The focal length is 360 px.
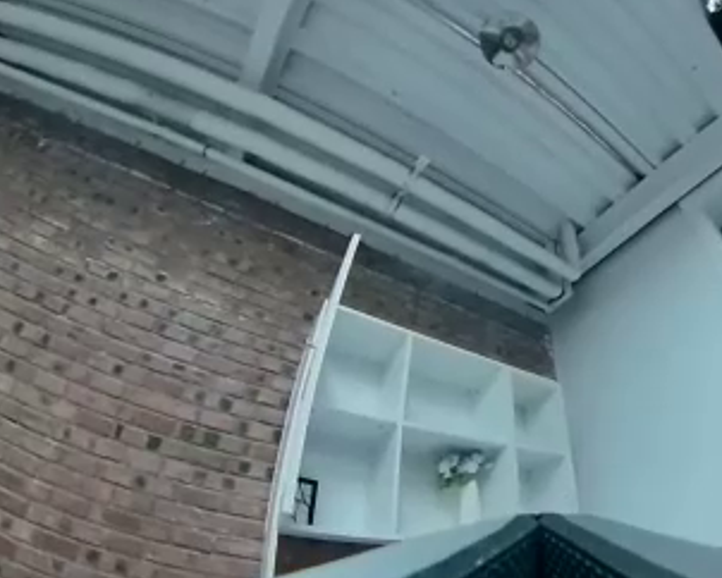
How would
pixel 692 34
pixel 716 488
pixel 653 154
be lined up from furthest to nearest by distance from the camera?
pixel 653 154
pixel 692 34
pixel 716 488

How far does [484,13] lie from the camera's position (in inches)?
50.91

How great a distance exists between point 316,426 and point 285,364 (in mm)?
328

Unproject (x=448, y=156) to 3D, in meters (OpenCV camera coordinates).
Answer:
(0.404, -0.688, 1.810)

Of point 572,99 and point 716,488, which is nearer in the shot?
point 716,488

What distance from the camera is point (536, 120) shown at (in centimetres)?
154.3

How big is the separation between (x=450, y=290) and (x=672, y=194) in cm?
127.9

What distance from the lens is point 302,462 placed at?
1088 millimetres

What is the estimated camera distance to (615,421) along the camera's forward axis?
4.089 ft

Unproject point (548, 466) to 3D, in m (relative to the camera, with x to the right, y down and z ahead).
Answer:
(0.684, 0.701, 1.157)

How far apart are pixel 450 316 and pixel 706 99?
170.0 centimetres

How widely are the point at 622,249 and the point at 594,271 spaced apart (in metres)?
0.22

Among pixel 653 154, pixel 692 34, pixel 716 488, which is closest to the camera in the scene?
pixel 716 488

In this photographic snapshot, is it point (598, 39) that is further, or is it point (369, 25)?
point (369, 25)

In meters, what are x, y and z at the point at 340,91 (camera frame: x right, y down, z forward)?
(-0.144, -0.917, 1.719)

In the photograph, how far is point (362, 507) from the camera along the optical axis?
1.04 metres

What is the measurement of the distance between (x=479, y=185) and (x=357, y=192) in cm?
69.9

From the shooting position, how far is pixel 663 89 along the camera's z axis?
118.3 cm

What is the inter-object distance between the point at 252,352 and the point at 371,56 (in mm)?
1311

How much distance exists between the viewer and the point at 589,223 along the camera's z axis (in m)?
1.82

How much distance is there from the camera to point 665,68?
1.12m

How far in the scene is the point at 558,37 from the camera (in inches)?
48.97

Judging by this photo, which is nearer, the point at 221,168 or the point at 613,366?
the point at 613,366
